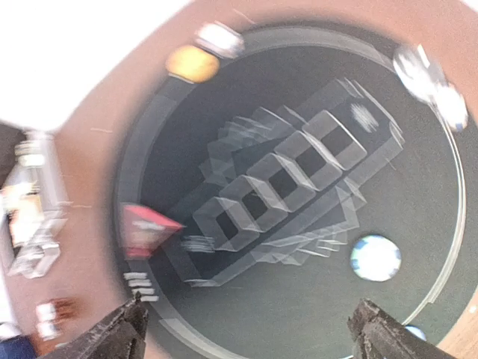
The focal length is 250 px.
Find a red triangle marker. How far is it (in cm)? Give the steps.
Position in the image: (146, 228)
Endpoints: (151, 209), (151, 255)
Size in the image = 255 − 209 = 46 px
Physical size ≈ 5.7 cm
Depth = focal length × physical size ÷ size in the image = 250 × 5.7 ÷ 46 = 31.0 cm
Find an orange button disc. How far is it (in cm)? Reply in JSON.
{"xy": [193, 63], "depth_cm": 33.6}
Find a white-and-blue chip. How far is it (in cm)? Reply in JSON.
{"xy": [375, 258], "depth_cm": 21.8}
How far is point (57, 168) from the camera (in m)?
0.372
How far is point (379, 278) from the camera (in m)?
0.212
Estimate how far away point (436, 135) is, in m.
0.223
